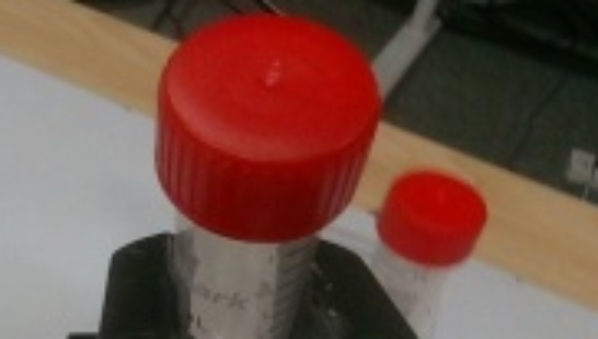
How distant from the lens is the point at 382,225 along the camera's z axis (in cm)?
15.9

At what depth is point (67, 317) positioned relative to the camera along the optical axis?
0.854 ft

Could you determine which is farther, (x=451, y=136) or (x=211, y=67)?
(x=451, y=136)

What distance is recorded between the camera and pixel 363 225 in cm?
33.3

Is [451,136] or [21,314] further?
[451,136]

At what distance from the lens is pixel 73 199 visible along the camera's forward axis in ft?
1.008

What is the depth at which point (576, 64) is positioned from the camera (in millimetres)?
1786

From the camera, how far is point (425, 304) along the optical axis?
0.170 meters

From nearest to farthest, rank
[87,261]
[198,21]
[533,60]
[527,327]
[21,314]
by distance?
[21,314], [87,261], [527,327], [198,21], [533,60]

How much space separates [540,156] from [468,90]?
0.719ft

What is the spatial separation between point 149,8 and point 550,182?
911mm

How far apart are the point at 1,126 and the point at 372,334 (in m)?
0.299

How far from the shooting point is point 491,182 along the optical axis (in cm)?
40.7

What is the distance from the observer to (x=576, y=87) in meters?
1.712

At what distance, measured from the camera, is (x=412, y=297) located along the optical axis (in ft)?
0.545

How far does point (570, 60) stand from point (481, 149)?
0.457 m

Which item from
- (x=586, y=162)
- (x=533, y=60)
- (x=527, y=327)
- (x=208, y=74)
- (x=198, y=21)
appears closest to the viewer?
(x=208, y=74)

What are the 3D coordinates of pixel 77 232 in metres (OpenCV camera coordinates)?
(-0.094, 0.026, 0.293)

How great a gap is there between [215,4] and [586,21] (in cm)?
90.8

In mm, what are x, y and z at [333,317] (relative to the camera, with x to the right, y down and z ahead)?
(4, 17, 82)

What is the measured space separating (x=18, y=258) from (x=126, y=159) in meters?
0.077

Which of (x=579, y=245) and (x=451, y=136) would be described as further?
(x=451, y=136)

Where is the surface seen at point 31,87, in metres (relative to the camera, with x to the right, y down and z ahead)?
(-0.138, -0.044, 0.360)
